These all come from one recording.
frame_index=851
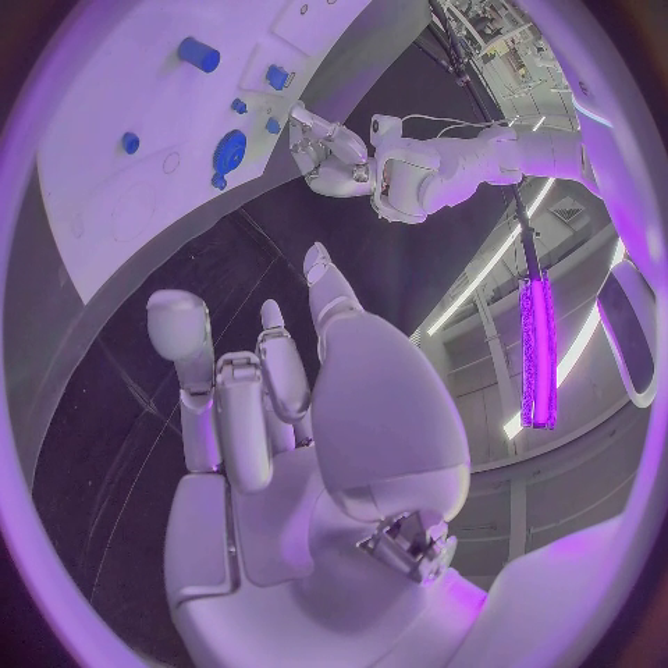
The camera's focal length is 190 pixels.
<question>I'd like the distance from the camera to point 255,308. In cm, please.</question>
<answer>About 88.2 centimetres.</answer>
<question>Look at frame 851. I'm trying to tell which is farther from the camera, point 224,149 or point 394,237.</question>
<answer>Point 394,237.</answer>
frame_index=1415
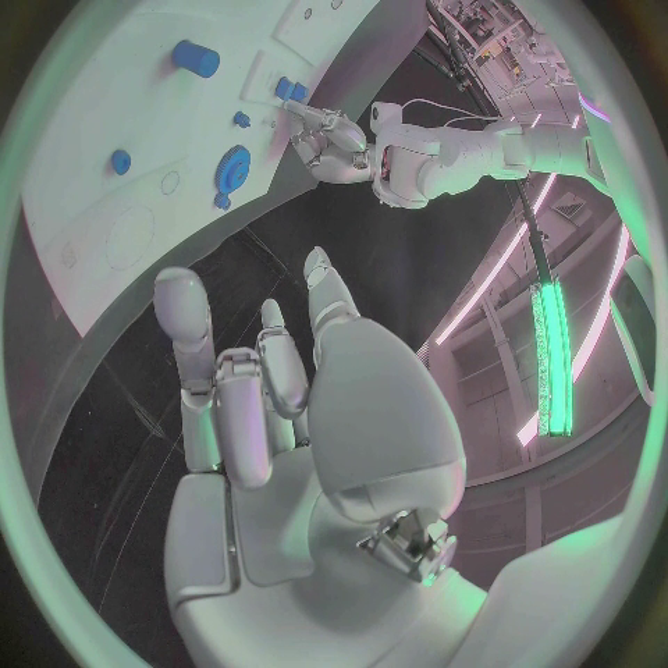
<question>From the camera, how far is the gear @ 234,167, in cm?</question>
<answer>About 19.5 centimetres.</answer>
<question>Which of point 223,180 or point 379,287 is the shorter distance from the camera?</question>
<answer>Point 223,180.</answer>
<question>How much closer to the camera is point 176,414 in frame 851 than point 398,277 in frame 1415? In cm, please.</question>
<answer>54.3 centimetres.</answer>
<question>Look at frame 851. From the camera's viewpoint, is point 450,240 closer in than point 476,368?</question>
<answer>Yep.</answer>
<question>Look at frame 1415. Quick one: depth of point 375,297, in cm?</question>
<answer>About 115.1 centimetres.</answer>
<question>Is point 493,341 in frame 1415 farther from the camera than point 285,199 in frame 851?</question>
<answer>Yep.</answer>
